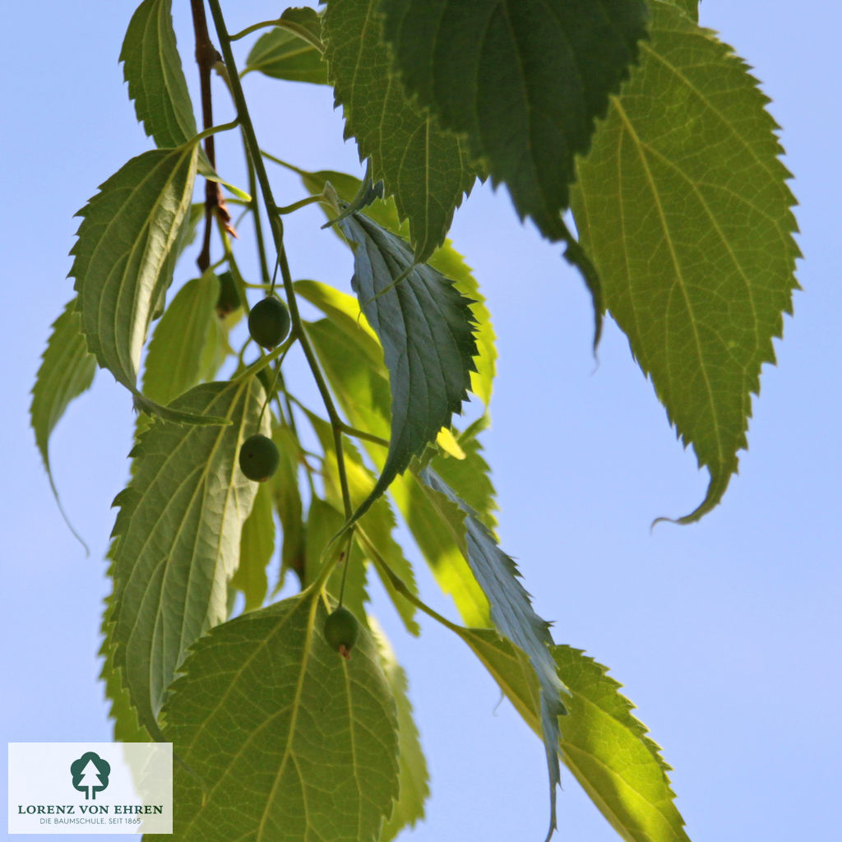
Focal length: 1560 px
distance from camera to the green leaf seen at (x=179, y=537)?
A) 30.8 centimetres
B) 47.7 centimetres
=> A
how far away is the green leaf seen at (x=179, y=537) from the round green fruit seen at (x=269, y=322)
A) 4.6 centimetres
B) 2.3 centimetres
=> A
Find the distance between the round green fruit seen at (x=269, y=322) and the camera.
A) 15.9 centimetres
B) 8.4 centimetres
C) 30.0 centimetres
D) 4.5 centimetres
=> C
